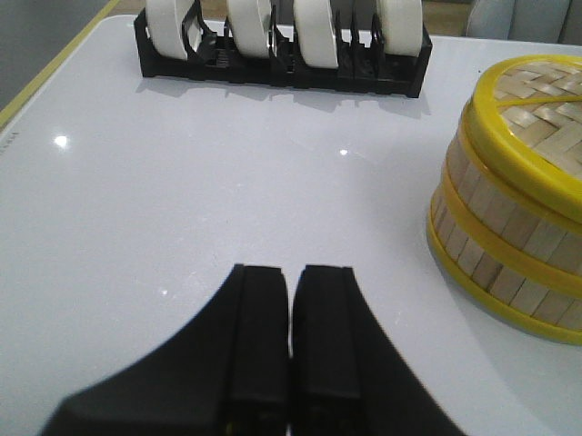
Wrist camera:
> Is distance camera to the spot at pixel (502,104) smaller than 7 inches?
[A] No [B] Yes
A
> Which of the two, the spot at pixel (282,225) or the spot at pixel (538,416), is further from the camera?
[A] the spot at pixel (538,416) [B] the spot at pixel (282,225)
B
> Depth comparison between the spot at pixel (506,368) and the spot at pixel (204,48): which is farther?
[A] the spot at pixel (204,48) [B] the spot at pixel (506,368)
A
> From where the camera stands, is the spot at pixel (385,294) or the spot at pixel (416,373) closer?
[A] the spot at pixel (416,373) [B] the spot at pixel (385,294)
A
